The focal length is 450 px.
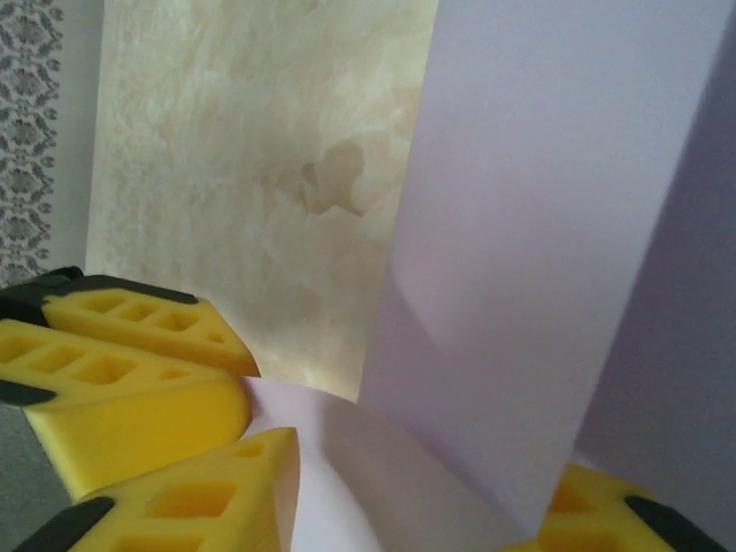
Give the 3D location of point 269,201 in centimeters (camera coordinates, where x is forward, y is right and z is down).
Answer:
(20.8, -4.5, -3.6)

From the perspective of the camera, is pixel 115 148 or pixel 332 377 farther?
pixel 115 148

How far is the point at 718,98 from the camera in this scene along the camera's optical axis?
81 millimetres

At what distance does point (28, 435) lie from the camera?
0.083 metres

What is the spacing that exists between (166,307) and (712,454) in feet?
0.425

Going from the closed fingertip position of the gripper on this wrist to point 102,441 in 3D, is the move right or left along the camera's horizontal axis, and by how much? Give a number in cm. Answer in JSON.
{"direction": "left", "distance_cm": 5.2}

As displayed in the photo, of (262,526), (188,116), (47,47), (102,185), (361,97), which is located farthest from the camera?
(47,47)

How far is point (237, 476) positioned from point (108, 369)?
0.049 metres

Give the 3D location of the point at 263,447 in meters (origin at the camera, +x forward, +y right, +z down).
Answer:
(0.081, -0.019, 0.030)

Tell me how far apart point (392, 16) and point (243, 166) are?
0.113 meters

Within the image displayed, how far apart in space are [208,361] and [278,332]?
87mm

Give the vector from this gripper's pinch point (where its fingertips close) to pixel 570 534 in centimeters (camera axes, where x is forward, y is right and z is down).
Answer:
(-3.5, 2.6, -0.3)

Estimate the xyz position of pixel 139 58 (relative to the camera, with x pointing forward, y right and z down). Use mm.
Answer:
(396, -202, -197)

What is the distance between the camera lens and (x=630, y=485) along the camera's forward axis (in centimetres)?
6.7

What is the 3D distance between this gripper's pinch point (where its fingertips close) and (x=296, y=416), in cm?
1.8

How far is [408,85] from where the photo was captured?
14.1 centimetres

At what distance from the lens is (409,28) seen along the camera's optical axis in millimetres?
141

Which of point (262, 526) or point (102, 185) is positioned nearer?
point (262, 526)

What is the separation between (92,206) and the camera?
1.794 feet

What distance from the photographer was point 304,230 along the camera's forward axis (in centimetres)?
18.5

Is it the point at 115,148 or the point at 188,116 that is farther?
the point at 115,148

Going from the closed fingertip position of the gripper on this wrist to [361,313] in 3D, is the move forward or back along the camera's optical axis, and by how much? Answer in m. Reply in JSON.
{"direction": "forward", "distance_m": 0.062}

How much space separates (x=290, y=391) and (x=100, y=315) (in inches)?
2.33

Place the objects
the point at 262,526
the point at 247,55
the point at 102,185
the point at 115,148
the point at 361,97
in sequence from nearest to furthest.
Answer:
the point at 262,526
the point at 361,97
the point at 247,55
the point at 115,148
the point at 102,185

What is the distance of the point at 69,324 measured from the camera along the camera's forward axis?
117 millimetres

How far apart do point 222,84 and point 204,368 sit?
205 millimetres

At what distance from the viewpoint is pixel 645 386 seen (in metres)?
0.089
